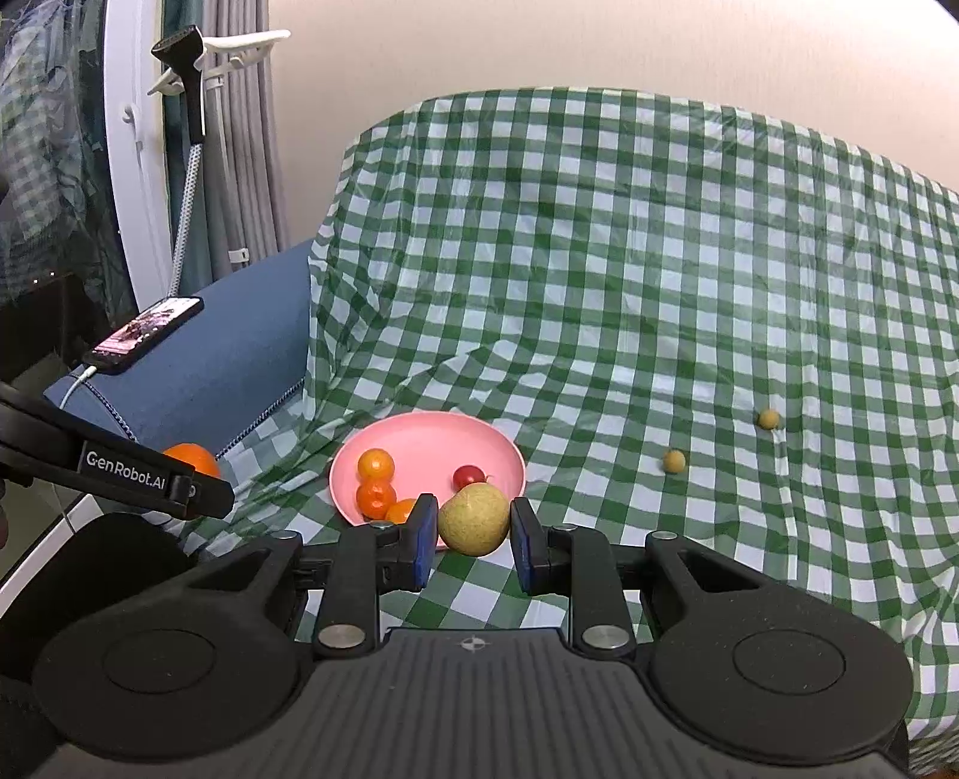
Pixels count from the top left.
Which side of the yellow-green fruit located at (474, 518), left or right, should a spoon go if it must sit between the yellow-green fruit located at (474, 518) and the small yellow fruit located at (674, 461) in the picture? right
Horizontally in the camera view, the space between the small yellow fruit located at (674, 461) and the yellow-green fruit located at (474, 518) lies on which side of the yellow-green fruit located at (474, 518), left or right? right
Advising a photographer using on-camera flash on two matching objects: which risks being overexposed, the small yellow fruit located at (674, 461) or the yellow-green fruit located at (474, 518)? the yellow-green fruit
